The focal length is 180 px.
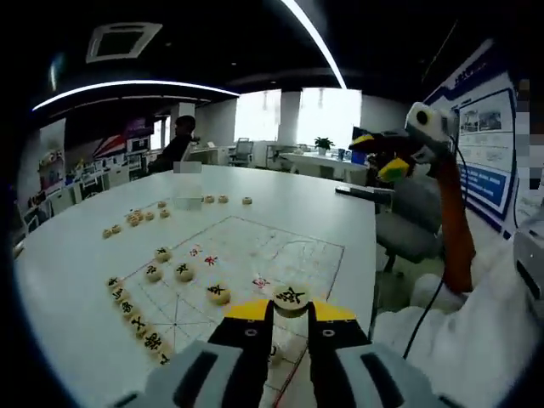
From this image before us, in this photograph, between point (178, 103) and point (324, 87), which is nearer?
point (324, 87)

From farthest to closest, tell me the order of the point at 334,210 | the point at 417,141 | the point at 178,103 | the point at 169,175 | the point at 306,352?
the point at 178,103
the point at 169,175
the point at 334,210
the point at 417,141
the point at 306,352

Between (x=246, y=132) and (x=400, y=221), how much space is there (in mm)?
5235

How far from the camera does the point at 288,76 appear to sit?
3360 mm

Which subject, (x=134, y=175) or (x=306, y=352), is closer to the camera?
(x=306, y=352)

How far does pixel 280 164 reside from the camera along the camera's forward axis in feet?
14.59

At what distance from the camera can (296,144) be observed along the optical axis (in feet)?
14.71

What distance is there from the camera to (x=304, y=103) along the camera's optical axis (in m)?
4.11

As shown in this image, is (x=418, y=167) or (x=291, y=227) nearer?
(x=418, y=167)

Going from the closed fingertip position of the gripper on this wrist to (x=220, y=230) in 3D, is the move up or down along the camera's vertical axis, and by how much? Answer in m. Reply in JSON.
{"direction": "up", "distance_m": 0.030}

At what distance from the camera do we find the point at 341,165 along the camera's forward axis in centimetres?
200.1

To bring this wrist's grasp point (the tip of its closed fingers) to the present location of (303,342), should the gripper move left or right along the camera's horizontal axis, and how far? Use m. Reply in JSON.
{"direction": "right", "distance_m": 0.020}

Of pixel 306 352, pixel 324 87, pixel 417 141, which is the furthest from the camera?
pixel 324 87

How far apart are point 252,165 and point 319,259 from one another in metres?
4.57

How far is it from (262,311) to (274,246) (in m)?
0.20

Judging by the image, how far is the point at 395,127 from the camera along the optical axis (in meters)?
3.44

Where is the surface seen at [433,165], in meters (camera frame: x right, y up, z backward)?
(0.229, 0.084, -0.196)

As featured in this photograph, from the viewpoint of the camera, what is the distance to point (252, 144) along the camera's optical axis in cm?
405.0

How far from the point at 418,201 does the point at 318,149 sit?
241.1 cm

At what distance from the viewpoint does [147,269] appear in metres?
0.18

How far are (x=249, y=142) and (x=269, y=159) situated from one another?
0.74m

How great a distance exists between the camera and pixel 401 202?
3.516 ft

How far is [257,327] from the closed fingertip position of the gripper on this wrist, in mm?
48

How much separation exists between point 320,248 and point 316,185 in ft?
1.44

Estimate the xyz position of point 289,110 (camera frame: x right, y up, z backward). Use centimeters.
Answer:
(11.8, 306.1, -433.3)

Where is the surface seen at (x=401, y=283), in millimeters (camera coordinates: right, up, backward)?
(893, -485, -1110)

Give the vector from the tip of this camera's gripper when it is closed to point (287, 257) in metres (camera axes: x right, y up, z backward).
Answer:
(0.006, -0.006, -0.139)
